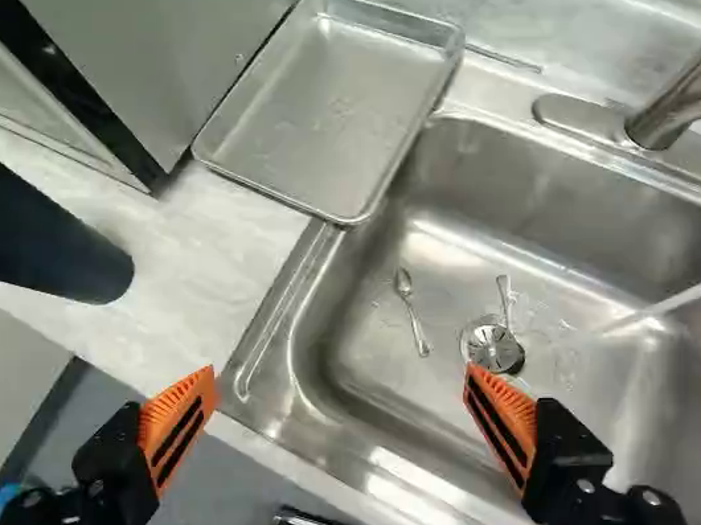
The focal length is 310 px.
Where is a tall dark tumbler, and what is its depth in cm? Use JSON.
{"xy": [27, 246], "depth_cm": 23.1}
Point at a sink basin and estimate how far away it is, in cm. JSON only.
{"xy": [594, 243], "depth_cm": 45.1}
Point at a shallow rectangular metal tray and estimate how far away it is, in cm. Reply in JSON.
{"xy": [315, 127], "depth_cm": 39.1}
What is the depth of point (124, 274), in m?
0.336
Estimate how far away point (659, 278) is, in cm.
43.7
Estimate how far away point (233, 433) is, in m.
0.304
